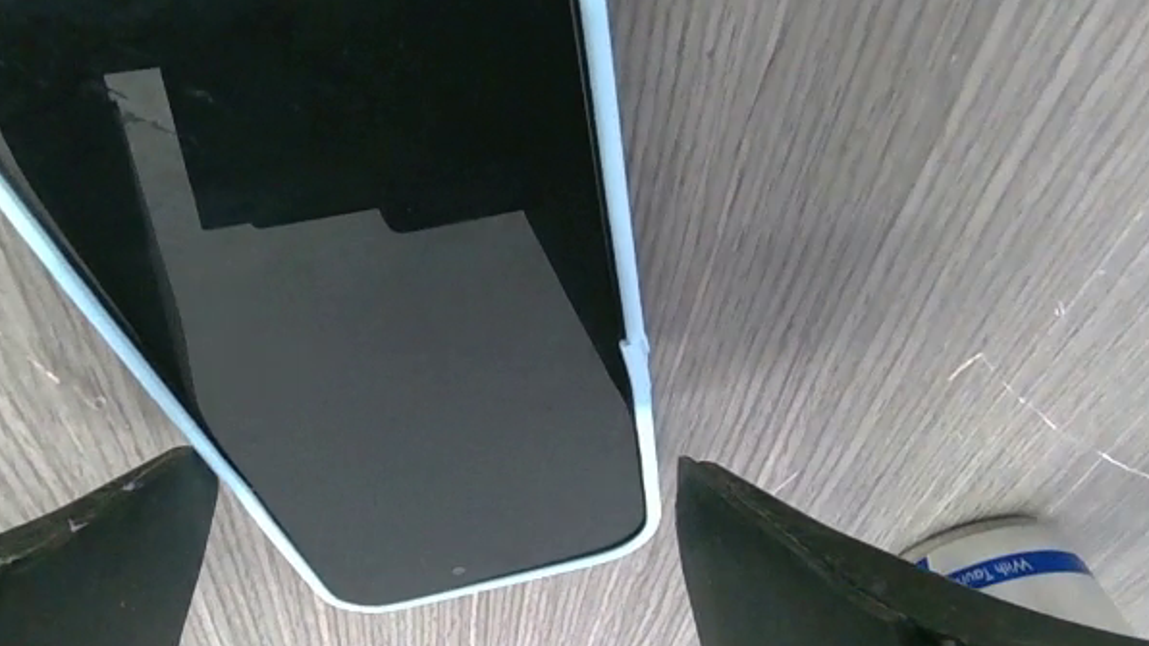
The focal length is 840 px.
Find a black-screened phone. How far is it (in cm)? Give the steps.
Pixel: (367, 292)
Edge pixels: (50, 273), (630, 202)
Size in the image = sqrt((630 - 50)**2 + (273 - 202)**2) = 584 px
Actual size ~ 8.1 cm
Depth = focal length * actual size / size in the image = 840 * 8.1 / 584 = 11.7 cm
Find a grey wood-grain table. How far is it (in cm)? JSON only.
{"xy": [907, 176], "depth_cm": 13.2}
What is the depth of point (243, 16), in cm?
9.2
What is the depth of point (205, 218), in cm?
11.0
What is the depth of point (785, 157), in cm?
12.7
